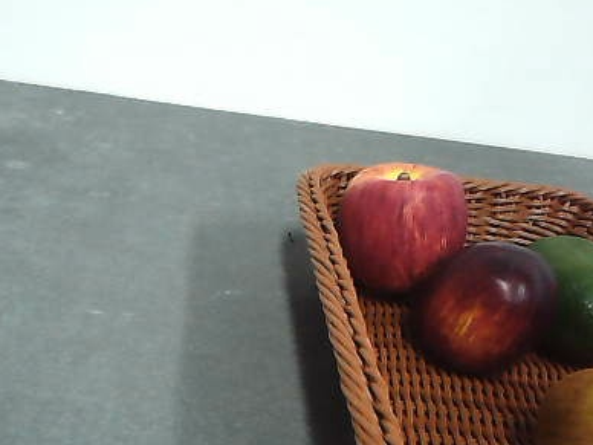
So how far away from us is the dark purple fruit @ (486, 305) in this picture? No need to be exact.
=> Roughly 32 cm.
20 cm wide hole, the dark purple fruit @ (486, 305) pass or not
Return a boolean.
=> True
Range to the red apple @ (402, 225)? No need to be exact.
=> Roughly 36 cm.
